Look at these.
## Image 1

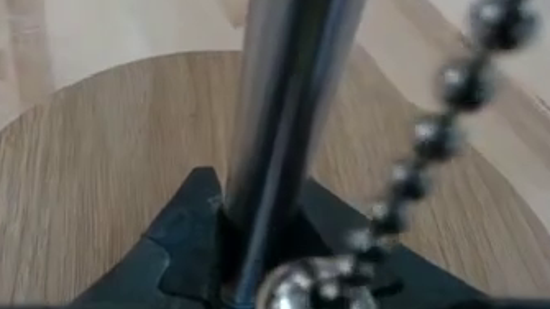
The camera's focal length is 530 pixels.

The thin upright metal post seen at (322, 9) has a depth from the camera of 2 in.
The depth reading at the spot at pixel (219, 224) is 3 in.
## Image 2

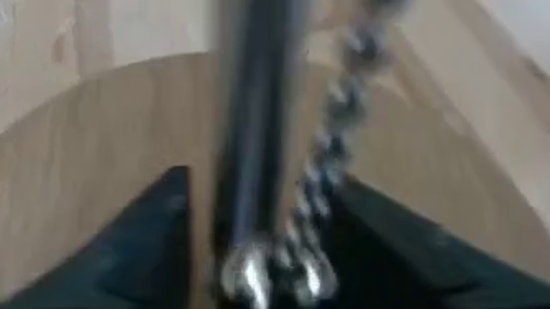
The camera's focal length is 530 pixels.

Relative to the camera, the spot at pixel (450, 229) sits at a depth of 7 in.
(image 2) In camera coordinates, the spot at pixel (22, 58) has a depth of 8 in.
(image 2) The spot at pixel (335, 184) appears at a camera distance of 4 in.
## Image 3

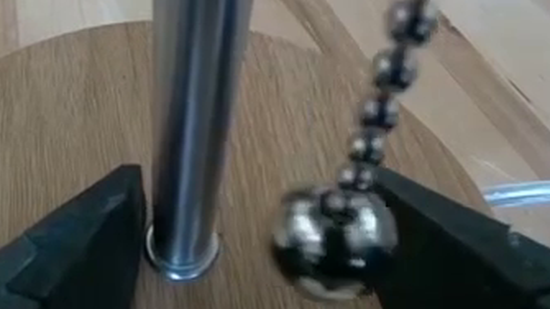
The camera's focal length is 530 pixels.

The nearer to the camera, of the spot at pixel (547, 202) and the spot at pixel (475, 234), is the spot at pixel (475, 234).
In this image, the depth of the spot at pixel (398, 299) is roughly 4 in.
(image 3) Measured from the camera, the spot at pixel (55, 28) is 7 in away.
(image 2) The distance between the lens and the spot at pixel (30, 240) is 6 in.
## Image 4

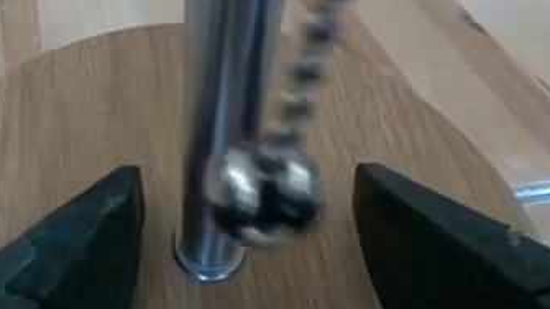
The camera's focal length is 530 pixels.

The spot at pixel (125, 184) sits 4 in from the camera.
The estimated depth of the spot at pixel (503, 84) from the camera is 8 in.
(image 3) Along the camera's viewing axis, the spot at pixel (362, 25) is 8 in out.
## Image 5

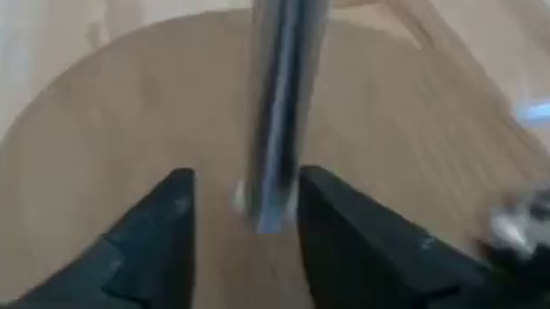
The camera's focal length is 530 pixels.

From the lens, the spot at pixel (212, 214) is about 6 in away.
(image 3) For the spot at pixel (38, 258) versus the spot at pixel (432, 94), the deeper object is the spot at pixel (432, 94).
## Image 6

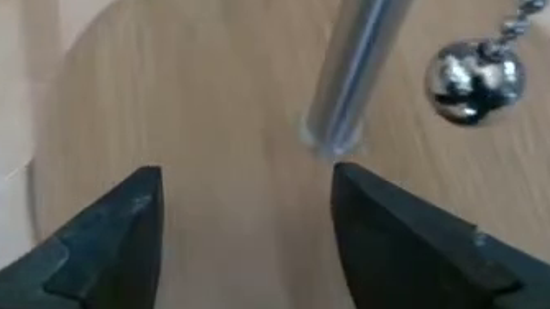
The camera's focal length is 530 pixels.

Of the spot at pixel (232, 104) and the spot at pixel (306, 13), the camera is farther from the spot at pixel (306, 13).
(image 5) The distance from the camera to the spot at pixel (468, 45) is 8 in.
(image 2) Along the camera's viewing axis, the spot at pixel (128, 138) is 7 in out.
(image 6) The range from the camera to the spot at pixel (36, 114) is 6 in.
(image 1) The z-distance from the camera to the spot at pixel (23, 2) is 9 in.
